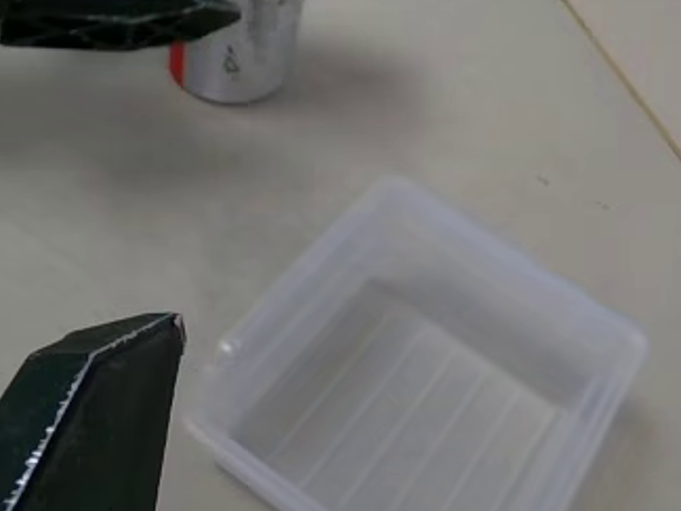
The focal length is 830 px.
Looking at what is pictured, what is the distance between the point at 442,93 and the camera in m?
0.366

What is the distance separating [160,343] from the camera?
9.6 cm

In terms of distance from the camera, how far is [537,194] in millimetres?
341

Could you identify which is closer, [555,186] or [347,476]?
[347,476]

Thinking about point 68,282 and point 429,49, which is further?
point 429,49

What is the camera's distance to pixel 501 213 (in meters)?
0.329

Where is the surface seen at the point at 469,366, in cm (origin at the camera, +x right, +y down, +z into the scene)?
(4.4, 3.8, 28.5)

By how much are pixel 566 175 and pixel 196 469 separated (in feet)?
0.653

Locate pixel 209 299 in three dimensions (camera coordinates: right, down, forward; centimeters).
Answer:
(-4.3, 1.5, 27.8)

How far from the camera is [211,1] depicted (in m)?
0.284

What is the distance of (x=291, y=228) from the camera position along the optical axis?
1.000 feet

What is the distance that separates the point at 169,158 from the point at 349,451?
0.128 meters

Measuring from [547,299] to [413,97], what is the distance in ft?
0.358

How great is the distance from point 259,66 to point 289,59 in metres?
0.017

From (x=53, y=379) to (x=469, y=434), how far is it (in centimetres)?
21.2

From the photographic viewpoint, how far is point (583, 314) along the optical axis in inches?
12.00

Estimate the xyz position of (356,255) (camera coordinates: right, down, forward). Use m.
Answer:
(0.006, 0.000, 0.301)

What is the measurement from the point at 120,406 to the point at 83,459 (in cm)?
1.1

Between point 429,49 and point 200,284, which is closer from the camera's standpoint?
point 200,284

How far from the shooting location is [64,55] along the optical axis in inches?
13.06

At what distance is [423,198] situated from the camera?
32.4cm
